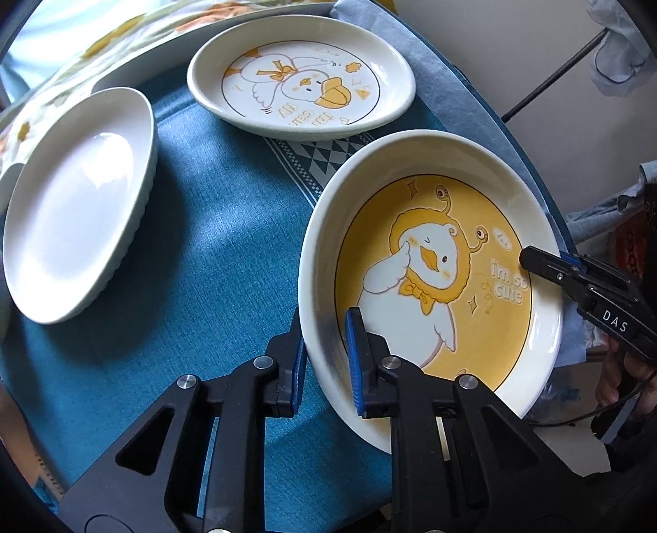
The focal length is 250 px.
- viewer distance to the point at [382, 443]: 9.2 cm
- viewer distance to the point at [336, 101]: 15.9 cm
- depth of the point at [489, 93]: 52.7 cm
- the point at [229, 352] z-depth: 11.9 cm
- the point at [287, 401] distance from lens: 6.8 cm
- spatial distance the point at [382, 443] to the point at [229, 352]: 8.7 cm
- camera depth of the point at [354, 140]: 15.9 cm
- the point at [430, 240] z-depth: 14.3 cm
